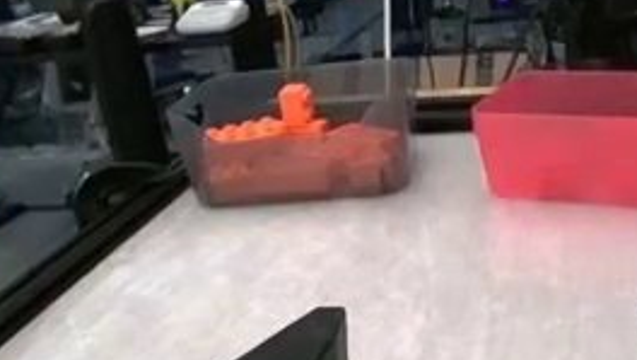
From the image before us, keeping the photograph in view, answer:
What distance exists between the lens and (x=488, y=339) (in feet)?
1.356

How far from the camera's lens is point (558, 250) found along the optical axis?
1.615 ft

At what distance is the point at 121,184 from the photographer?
0.683 metres

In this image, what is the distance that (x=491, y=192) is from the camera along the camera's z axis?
1.942 feet

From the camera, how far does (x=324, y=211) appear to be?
618 mm

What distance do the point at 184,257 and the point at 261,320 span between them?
124 millimetres

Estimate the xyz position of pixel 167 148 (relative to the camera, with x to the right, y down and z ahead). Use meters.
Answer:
(-0.379, -0.078, 2.074)

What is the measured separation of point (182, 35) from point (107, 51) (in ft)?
0.647

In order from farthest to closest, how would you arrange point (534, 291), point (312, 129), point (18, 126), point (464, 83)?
point (18, 126), point (464, 83), point (312, 129), point (534, 291)

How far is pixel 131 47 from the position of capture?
199.0cm

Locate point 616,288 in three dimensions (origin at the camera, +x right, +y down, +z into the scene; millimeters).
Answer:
(175, 64, 438)

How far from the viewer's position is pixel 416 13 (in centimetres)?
115.8

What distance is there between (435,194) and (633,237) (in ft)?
0.552

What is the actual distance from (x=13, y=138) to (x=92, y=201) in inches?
129.43

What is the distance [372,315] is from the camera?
45.7cm

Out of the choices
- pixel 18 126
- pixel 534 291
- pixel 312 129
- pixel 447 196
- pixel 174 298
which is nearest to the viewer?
pixel 534 291

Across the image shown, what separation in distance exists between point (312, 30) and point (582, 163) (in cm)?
298.0

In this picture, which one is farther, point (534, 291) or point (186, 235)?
point (186, 235)

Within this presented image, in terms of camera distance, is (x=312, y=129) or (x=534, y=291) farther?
(x=312, y=129)

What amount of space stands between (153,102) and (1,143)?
2.042 metres

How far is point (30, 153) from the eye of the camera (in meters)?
3.858

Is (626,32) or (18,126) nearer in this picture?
(626,32)

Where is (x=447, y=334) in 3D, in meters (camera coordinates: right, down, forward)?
(0.072, 0.085, 0.423)
